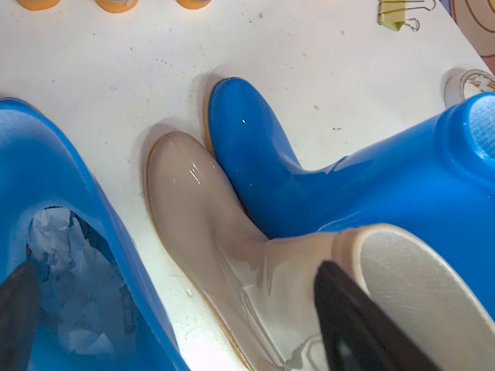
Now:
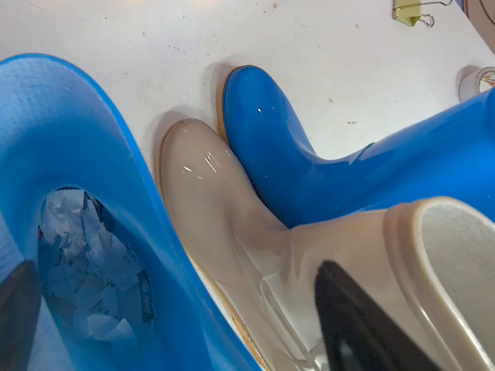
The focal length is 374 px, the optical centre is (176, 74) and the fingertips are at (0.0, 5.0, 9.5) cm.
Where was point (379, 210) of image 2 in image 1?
[333, 232]
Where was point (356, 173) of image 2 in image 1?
[332, 183]
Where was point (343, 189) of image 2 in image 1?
[321, 199]
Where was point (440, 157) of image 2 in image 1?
[397, 177]
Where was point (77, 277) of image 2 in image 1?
[63, 292]
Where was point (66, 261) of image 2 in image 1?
[54, 277]
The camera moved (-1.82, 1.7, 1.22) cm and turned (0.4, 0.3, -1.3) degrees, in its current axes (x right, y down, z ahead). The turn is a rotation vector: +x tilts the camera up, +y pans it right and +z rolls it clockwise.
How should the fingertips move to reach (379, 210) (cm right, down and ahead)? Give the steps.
Match in image 1: (333, 232)
Lens distortion: small
Corrected for the turn = (333, 232) rotated by (-0.4, -0.3, 1.3) degrees = (328, 238)
Shift in x = 328 - 379 = -51 px
Pixels from centre = 328 - 176 = 152 px
Depth = (focal length * move right - pixels from centre * move ahead) / shift = (374 * (-1.82) - 152 * 1.22) / (-51) = (-680.68 - 185.44) / (-51) = -866.12 / (-51) = 17.0 cm
Right of the camera ≈ 9.2 cm
Down from the camera ≈ 5.8 cm
From the fingertips = (right, down, depth) - fingertips = (9.2, 5.8, 17.0) - (0.0, 5.0, 9.5) = (9.2, 0.8, 7.5) cm
Between the fingers? no
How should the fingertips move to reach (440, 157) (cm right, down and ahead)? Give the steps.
Match in image 1: (397, 177)
Lens distortion: small
Corrected for the turn = (397, 177) rotated by (-0.4, -0.3, 1.3) degrees = (392, 184)
Shift in x = 392 - 440 = -48 px
Pixels from centre = 392 - 176 = 216 px
Depth = (focal length * move right - pixels from centre * move ahead) / shift = (374 * (-1.82) - 216 * 1.22) / (-48) = (-680.68 - 263.52) / (-48) = -944.2 / (-48) = 19.7 cm
Right of the camera ≈ 14.0 cm
Down from the camera ≈ 4.1 cm
From the fingertips = (right, down, depth) - fingertips = (14.0, 4.1, 19.7) - (0.0, 5.0, 9.5) = (14.0, -0.9, 10.2) cm
Between the fingers? no
